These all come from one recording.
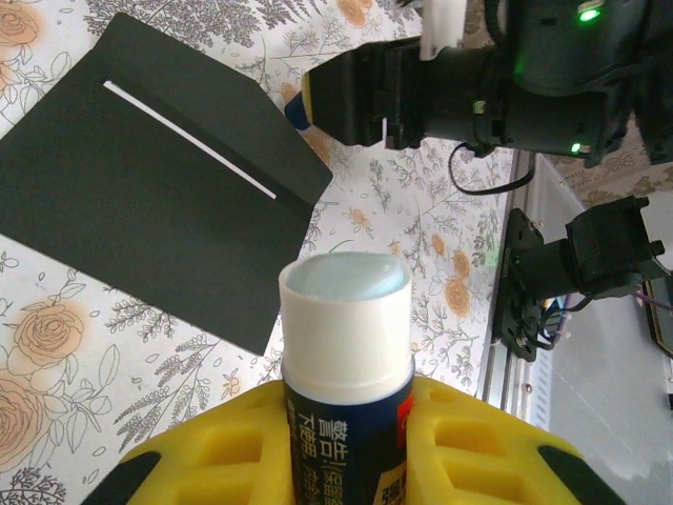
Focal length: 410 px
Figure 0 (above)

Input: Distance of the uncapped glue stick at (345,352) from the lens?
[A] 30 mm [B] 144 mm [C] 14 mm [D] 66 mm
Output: D
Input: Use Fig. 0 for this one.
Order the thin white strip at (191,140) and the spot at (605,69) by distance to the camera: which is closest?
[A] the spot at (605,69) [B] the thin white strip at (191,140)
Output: A
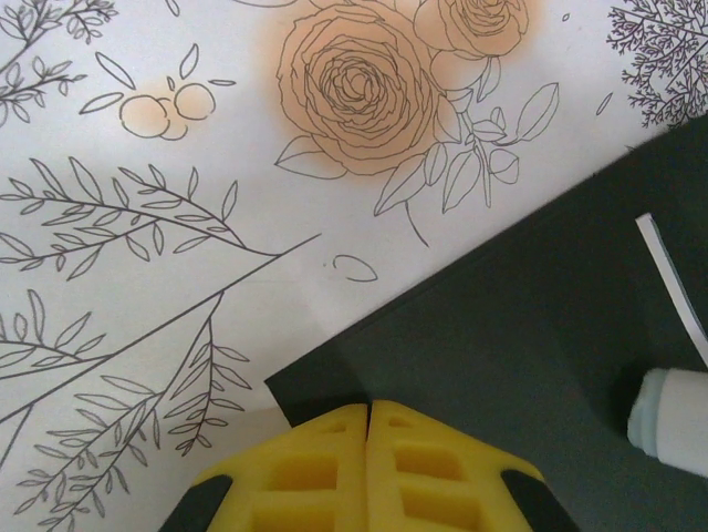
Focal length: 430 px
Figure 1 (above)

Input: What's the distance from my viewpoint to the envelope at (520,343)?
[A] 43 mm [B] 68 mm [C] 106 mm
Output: C
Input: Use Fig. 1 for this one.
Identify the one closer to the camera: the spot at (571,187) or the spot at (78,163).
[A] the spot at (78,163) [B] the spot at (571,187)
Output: A
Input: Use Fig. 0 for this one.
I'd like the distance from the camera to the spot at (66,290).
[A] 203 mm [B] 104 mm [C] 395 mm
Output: A
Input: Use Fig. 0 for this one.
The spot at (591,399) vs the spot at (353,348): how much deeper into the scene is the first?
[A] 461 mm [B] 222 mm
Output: A
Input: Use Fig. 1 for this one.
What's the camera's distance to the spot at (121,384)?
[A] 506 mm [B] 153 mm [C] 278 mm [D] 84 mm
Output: D
